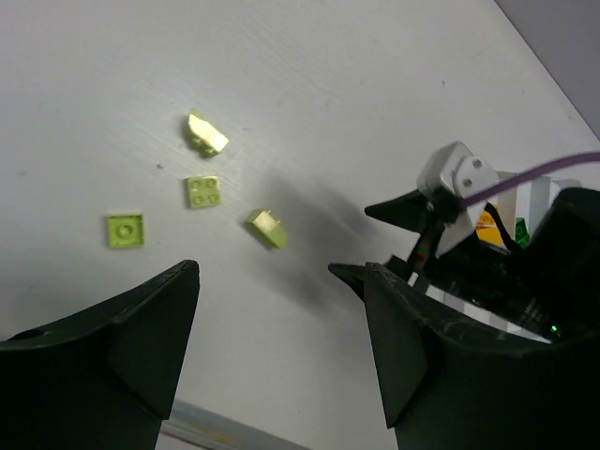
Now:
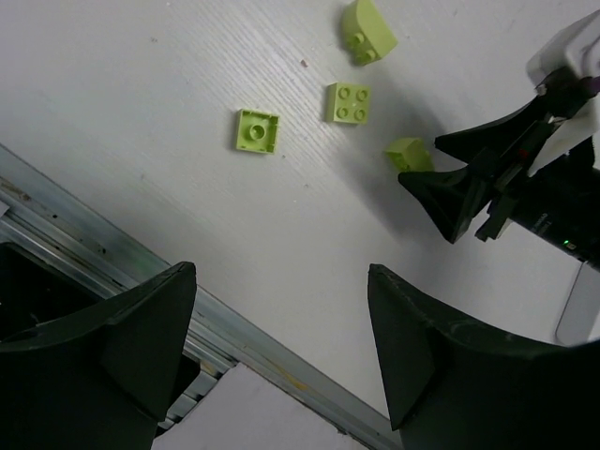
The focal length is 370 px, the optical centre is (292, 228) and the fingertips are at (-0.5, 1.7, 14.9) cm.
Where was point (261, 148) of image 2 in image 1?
[134, 241]
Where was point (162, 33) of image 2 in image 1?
[30, 166]
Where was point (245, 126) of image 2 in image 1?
[114, 227]
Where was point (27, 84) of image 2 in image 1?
out of view
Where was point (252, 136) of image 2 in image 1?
[123, 234]
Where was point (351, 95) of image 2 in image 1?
[201, 184]
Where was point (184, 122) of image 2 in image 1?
[58, 234]
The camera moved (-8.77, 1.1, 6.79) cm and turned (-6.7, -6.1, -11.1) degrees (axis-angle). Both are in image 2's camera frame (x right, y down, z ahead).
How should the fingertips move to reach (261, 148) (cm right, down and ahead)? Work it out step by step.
In image 1: (134, 241)
Lens distortion: small
With the camera's turn undone = (134, 241) rotated by (6.7, 6.1, 11.1) degrees = (182, 172)
Disparity in x = 182 - 261 = -79 px
Pixels from centre = 182 - 292 = -110 px
Depth = (focal length * move right - pixels from centre * move ahead) / disparity = (370 * (-8.77) - (-110) * 6.79) / (-79) = (-3244.9 - (-746.9)) / (-79) = -2498 / (-79) = 31.6 cm
Right of the camera = (x - centre x) * depth / focal length = (261 - 292) * 31.6 / 370 = -2.6 cm
Down from the camera = (y - centre y) * depth / focal length = (148 - 228) * 31.6 / 370 = -6.8 cm
From the fingertips = (right, down, depth) - fingertips = (-2.6, -6.8, 31.6) - (-0.5, 1.7, 14.9) = (-2.1, -8.5, 16.7) cm
Is that point where the fingertips would close? no
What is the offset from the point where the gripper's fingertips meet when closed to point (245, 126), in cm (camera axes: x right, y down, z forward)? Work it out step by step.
In image 1: (114, 227)
Lens distortion: small
With the camera's turn undone = (114, 227) rotated by (6.7, 6.1, 11.1) degrees = (166, 155)
Disparity in x = 166 - 245 = -79 px
Pixels from centre = 166 - 292 = -126 px
Depth = (focal length * move right - pixels from centre * move ahead) / disparity = (370 * (-8.77) - (-126) * 6.79) / (-79) = (-3244.9 - (-855.54)) / (-79) = -2389.36 / (-79) = 30.2 cm
Right of the camera = (x - centre x) * depth / focal length = (245 - 292) * 30.2 / 370 = -3.8 cm
Down from the camera = (y - centre y) * depth / focal length = (126 - 228) * 30.2 / 370 = -8.3 cm
From the fingertips = (right, down, depth) - fingertips = (-3.8, -8.3, 30.2) - (-0.5, 1.7, 14.9) = (-3.3, -10.0, 15.3) cm
Is that point where the fingertips would close? no
